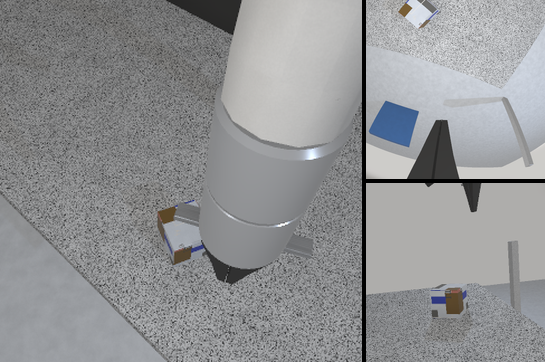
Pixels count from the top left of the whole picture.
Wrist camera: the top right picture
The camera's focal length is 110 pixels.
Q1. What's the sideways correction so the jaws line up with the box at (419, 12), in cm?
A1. left 7.1

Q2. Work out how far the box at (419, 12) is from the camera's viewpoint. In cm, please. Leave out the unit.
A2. 18.1

